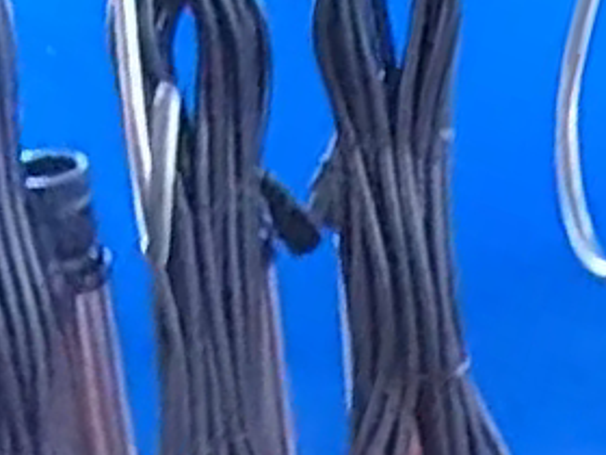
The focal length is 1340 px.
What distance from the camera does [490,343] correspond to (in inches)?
87.22

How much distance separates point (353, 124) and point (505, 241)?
1.512 meters

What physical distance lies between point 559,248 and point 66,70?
1.464 m

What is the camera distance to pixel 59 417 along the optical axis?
2.102 ft

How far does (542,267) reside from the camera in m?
2.130

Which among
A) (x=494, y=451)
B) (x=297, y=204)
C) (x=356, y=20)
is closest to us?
(x=356, y=20)

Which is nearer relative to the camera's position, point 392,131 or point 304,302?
point 392,131

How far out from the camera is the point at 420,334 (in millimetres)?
644

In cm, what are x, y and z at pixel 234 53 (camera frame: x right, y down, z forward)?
(-3.0, -7.8, 60.2)

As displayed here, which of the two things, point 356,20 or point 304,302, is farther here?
point 304,302

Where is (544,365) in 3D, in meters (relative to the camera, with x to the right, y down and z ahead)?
(0.406, 0.231, 2.245)

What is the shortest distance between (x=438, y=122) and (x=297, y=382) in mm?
268

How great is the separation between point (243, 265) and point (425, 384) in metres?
0.106

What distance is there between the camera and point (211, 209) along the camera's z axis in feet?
2.029

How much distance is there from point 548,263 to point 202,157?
1.565 meters

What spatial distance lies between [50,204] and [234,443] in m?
0.218

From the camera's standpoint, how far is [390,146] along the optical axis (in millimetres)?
620

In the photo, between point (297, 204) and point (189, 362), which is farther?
point (297, 204)

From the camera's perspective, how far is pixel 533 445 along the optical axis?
2338 millimetres

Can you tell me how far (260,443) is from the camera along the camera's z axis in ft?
2.193

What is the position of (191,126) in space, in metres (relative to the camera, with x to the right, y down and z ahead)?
(-0.050, -0.045, 0.608)

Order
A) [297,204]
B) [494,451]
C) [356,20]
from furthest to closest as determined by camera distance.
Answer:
[297,204]
[494,451]
[356,20]

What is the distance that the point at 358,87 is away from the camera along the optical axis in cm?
60.9
